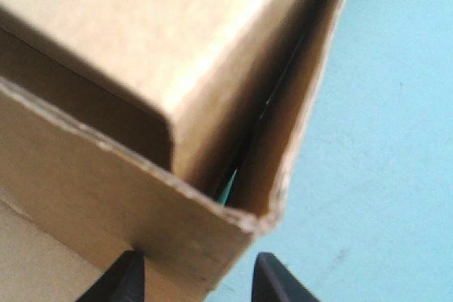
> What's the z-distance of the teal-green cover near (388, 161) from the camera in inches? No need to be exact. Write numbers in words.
Eleven inches.
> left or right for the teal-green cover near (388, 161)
Right.
